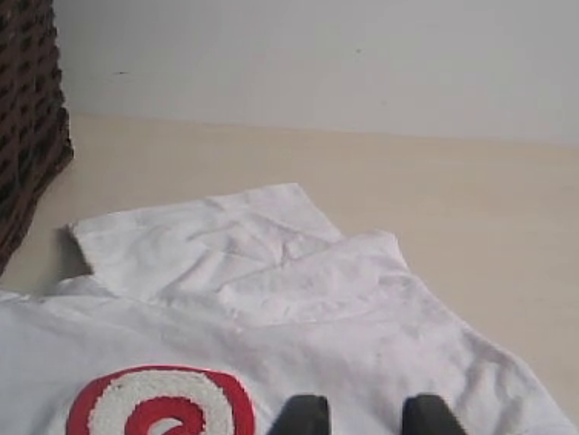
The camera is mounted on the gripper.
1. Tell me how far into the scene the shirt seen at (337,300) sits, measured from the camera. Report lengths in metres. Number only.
0.442
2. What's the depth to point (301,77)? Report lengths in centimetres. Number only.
64.0
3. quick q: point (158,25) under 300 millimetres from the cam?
No
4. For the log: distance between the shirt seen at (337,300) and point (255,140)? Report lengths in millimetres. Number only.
237
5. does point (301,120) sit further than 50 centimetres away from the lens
Yes
